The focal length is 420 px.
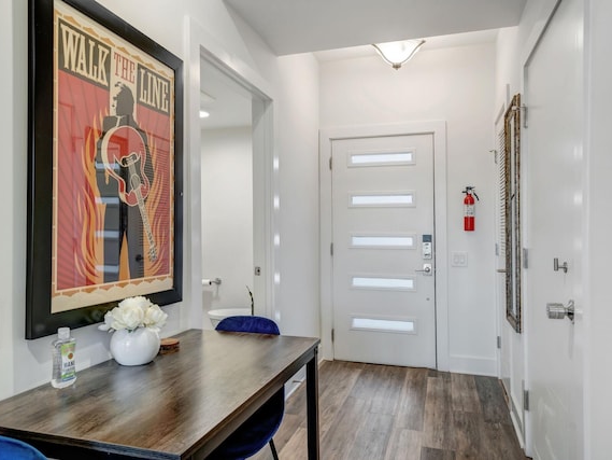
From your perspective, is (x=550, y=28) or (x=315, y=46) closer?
(x=550, y=28)

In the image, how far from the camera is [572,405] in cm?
148

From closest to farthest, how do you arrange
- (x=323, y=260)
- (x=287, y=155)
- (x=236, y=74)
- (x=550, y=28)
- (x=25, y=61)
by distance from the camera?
1. (x=25, y=61)
2. (x=550, y=28)
3. (x=236, y=74)
4. (x=287, y=155)
5. (x=323, y=260)

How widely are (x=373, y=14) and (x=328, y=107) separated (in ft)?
5.38

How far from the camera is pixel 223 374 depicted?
131cm

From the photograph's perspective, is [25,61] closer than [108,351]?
Yes

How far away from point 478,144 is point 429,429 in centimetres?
231

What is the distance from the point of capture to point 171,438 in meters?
0.90

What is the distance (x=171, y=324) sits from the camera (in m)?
1.82

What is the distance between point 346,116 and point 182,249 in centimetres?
253

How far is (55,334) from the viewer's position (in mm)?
1252

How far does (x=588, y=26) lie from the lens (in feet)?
4.27

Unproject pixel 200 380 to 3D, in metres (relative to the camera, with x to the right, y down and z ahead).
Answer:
(-0.31, 0.44, 1.25)

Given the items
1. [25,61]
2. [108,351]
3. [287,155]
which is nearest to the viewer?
[25,61]

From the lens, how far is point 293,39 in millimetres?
2732

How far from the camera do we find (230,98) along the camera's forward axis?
148 inches

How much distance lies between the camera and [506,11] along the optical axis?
7.69 feet

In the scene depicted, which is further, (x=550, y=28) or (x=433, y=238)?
(x=433, y=238)

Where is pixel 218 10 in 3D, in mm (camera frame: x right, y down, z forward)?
(-455, -1147, 2215)

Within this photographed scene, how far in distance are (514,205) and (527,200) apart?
291mm

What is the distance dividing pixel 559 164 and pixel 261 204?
1779 millimetres

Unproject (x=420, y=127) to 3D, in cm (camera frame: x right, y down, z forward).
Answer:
(101, -90, 372)

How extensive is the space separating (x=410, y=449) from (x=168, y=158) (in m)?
2.00
